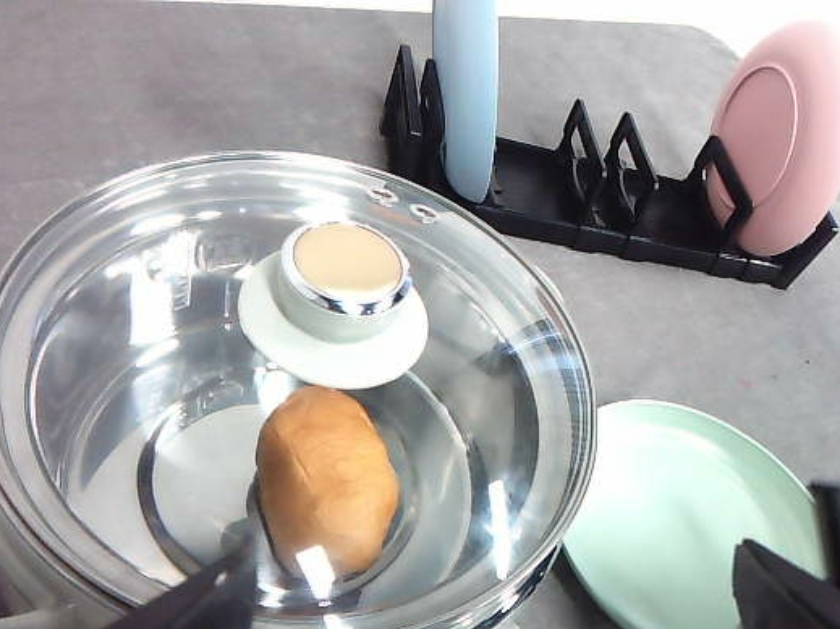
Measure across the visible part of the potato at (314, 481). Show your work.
Actual size: about 6.0 cm
Edges: (260, 486), (395, 474)
Size in the image = sqrt((395 - 260)^2 + (486 - 474)^2) = 136 px
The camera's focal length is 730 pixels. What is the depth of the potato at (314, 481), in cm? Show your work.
Depth = focal length * actual size / size in the image = 730 * 6.0 / 136 = 32.2 cm
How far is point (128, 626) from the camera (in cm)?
9.6
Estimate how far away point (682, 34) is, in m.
1.074
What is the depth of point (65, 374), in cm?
30.4
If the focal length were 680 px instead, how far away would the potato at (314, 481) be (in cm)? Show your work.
Depth = focal length * actual size / size in the image = 680 * 6.0 / 136 = 30.0 cm
